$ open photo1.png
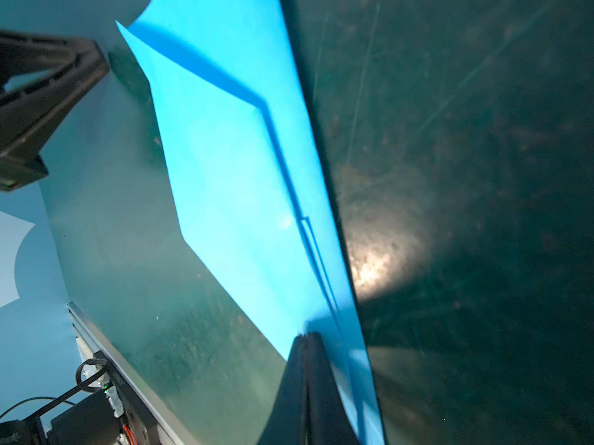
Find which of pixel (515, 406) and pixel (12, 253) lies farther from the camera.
Pixel (12, 253).

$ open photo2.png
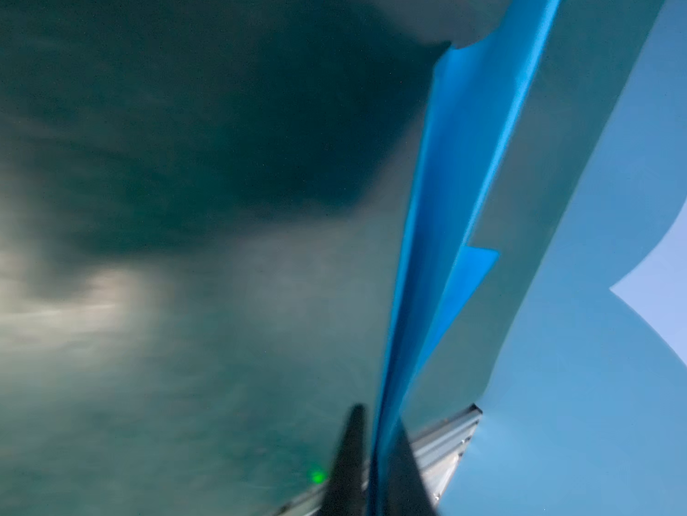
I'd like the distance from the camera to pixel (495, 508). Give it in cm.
47.3 cm.

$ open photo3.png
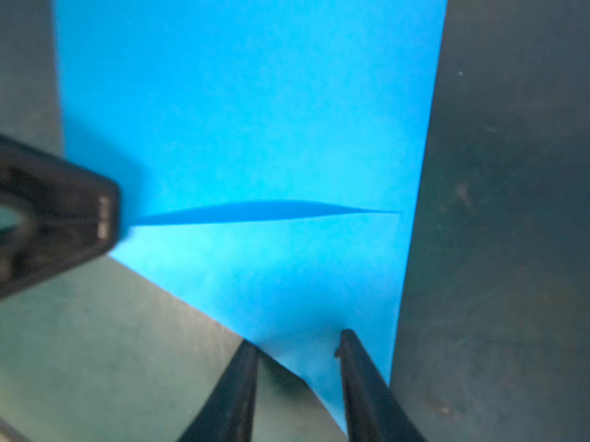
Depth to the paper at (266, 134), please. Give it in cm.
8.2 cm.

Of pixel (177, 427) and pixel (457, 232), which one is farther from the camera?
Pixel (177, 427).

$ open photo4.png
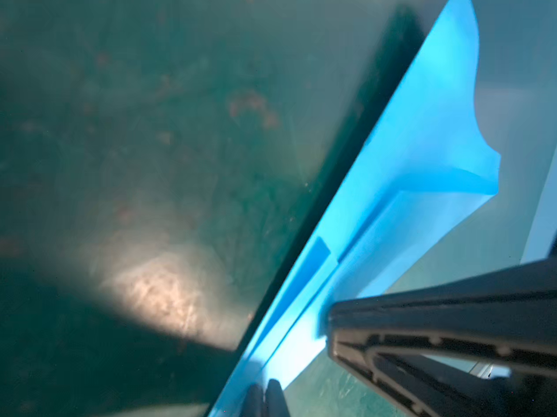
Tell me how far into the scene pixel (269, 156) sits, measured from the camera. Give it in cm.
7.8 cm.

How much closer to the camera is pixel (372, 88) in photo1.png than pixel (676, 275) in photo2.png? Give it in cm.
26.7 cm.

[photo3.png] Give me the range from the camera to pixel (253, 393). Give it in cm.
8.7 cm.

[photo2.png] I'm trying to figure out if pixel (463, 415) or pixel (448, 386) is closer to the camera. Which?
Pixel (448, 386).

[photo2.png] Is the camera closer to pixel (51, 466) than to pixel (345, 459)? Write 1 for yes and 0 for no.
0

